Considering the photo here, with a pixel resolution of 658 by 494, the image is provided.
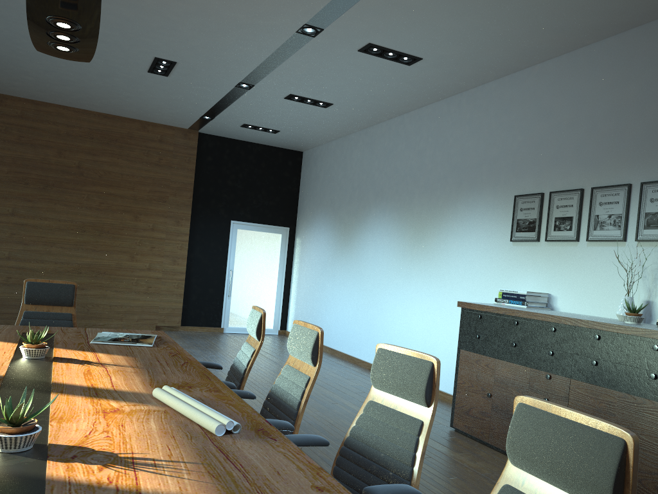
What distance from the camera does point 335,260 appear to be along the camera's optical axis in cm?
972

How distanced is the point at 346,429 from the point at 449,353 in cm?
212

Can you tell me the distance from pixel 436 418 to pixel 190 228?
6.44m

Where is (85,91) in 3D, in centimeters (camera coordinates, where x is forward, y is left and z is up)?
(848, 362, 271)

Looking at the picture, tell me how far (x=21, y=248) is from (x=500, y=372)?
798 cm

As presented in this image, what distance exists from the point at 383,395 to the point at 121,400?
1.12 metres

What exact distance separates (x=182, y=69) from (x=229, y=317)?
5.19 meters

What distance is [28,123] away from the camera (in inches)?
366

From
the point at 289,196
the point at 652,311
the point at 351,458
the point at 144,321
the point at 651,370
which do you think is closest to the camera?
the point at 351,458

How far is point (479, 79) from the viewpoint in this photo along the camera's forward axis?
6.44 metres

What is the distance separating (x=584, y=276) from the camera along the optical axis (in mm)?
5107

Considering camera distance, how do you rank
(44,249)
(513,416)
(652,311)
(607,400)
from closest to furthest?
(513,416) → (607,400) → (652,311) → (44,249)

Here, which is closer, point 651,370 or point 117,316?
point 651,370

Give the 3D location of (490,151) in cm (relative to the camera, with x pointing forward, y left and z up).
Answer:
(638, -181, 136)

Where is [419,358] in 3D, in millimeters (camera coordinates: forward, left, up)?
(2340, -374, -350)

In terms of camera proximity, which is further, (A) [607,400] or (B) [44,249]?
(B) [44,249]

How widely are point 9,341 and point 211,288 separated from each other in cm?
732

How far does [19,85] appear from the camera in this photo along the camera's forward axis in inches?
336

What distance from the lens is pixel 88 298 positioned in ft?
32.2

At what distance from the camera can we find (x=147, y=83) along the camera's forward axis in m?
7.79

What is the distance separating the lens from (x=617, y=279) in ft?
15.7

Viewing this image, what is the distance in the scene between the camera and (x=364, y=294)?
8727mm
